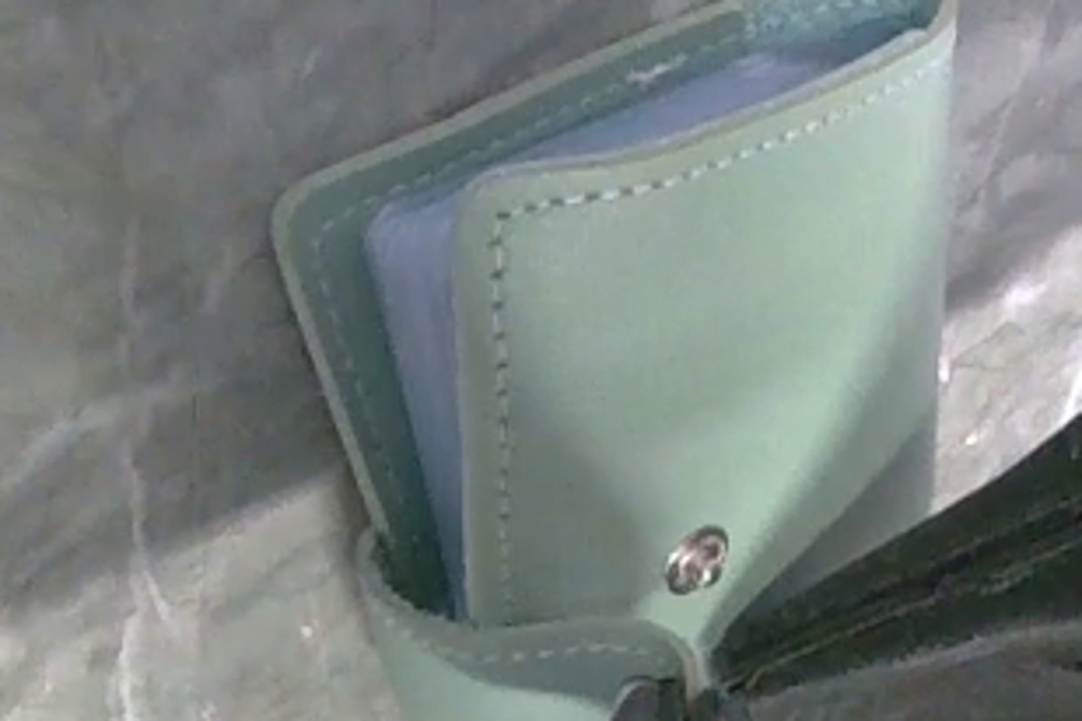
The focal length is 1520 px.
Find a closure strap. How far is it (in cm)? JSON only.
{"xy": [491, 649], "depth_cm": 15.2}
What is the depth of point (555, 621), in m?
0.154
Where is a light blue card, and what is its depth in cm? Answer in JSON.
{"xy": [404, 299], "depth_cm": 14.7}
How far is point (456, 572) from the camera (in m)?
0.161
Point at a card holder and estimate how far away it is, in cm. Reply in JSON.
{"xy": [663, 292], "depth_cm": 14.2}
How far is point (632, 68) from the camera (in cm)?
16.2
